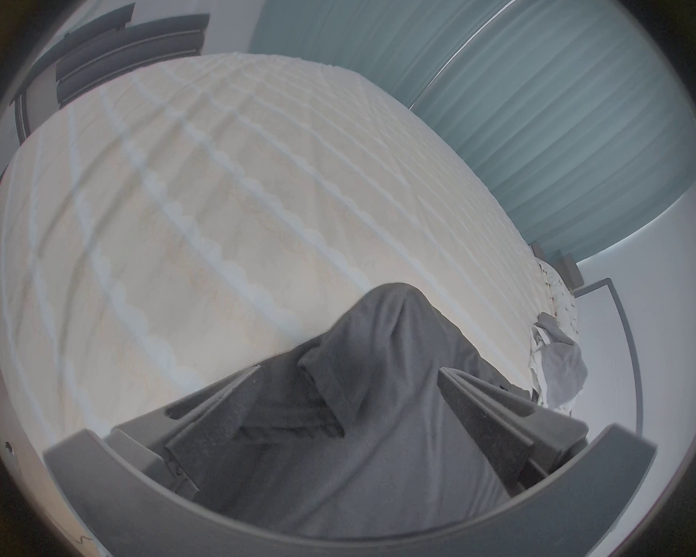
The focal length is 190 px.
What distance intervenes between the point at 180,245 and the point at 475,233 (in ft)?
1.737

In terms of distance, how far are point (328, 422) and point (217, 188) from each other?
21.8 cm

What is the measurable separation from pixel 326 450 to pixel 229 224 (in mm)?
192

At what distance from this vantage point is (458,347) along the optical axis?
199 millimetres

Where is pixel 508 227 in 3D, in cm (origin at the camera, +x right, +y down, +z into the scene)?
(73.9, -23.6, 70.0)

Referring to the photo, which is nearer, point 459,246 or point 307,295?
point 307,295

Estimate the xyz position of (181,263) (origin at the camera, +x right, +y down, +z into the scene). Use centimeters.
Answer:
(-12.4, -1.2, 11.5)

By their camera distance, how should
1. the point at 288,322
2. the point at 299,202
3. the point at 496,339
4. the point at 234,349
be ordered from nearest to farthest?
the point at 234,349 < the point at 288,322 < the point at 299,202 < the point at 496,339

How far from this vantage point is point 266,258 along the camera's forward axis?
149 mm

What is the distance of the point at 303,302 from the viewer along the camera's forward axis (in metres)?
0.150

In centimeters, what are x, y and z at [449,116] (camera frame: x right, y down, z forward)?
(64.4, -102.4, 88.9)

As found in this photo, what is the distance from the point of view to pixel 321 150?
0.788ft

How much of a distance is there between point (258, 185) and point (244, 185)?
14 mm

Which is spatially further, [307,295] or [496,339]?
[496,339]

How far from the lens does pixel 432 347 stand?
176mm

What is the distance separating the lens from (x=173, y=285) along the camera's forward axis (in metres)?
0.106

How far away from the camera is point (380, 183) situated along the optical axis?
27.3 centimetres

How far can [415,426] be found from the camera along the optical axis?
14.4cm

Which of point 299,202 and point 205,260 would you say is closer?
point 205,260

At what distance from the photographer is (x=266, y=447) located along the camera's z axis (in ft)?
0.302

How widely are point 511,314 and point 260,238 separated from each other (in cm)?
50.6

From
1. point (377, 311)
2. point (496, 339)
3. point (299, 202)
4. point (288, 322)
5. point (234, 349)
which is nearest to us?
point (234, 349)

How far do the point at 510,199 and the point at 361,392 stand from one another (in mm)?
1565
